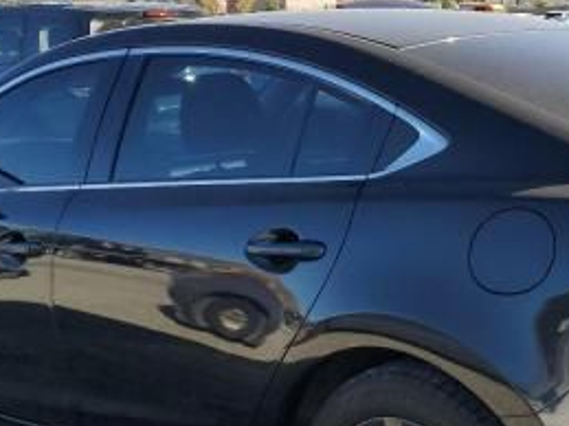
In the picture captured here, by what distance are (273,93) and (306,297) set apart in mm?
663

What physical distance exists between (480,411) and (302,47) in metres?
1.20

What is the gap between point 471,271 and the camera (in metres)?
2.68

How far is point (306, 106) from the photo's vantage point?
10.7 feet

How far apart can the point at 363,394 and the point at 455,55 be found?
3.23 ft

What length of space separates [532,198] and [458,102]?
40 centimetres

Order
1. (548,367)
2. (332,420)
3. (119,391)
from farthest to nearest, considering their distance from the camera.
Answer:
(119,391) > (332,420) > (548,367)

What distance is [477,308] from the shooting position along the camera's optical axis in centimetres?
264

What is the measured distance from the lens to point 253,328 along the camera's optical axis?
3.13 meters

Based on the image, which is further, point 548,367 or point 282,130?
point 282,130

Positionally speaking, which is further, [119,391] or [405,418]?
[119,391]

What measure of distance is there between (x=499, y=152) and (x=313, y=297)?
2.01 feet

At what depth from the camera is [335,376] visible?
3070 mm

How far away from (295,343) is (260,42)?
0.93 meters

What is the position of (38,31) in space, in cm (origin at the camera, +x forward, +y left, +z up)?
(1164, 233, 172)

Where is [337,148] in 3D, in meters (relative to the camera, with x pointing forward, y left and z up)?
(3.13, -0.14, 0.17)

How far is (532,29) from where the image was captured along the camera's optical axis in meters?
3.73

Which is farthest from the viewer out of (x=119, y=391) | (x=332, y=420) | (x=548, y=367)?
(x=119, y=391)

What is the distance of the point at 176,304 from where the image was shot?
3.34 m

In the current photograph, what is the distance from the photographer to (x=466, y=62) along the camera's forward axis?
3.16m

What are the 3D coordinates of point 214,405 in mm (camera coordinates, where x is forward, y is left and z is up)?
(3295, 199, -546)

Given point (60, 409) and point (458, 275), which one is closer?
point (458, 275)

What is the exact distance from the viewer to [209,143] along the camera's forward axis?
3.49 metres
